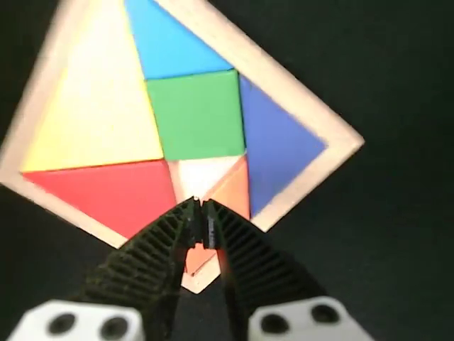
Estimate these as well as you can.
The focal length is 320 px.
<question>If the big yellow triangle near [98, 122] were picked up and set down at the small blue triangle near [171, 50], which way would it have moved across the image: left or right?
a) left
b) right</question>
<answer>b) right</answer>
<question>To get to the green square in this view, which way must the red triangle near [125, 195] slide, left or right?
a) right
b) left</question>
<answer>a) right</answer>
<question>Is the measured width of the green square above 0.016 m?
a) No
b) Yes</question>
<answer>b) Yes</answer>
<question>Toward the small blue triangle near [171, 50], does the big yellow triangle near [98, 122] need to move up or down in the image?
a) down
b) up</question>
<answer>b) up</answer>
